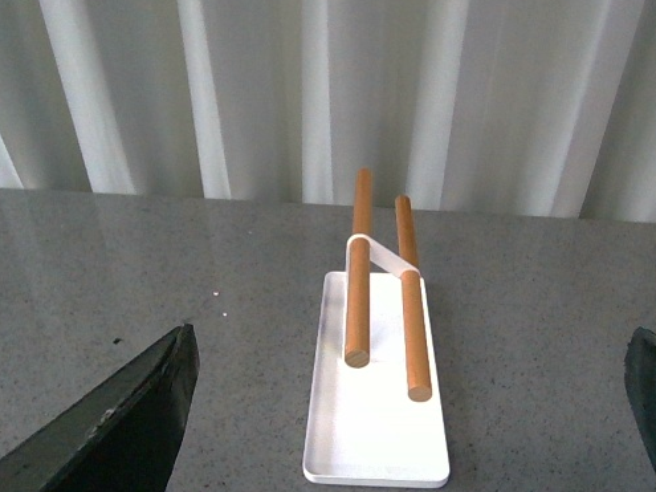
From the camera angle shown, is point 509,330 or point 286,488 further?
point 509,330

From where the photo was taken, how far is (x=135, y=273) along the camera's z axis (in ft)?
1.957

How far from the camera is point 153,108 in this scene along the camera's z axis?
71.4 cm

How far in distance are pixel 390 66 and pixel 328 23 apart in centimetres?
9.8

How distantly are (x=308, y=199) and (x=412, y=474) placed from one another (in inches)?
17.41

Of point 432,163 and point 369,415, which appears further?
point 432,163

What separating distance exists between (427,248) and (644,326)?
250 mm

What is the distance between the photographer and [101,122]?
2.247 feet

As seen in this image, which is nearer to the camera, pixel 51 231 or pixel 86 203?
pixel 51 231

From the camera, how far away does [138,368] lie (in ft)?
0.282

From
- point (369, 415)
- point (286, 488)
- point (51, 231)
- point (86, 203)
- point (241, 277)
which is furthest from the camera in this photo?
point (86, 203)

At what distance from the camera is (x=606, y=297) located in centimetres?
56.7

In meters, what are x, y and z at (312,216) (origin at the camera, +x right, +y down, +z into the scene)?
(-0.020, -0.039, 0.709)

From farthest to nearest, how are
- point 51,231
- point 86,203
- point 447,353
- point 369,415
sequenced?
1. point 86,203
2. point 51,231
3. point 447,353
4. point 369,415

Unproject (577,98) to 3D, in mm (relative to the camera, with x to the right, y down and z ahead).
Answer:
(299, -177, 614)

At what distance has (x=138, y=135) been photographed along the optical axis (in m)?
0.717

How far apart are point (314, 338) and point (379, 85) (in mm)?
327

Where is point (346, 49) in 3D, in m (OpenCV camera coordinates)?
(0.022, -0.227, 0.607)

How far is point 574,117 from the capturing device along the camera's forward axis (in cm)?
62.7

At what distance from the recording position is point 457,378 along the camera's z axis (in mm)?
465

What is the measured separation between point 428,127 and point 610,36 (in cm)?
22.7

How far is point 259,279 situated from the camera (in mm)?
586

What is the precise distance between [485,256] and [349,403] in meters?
0.288
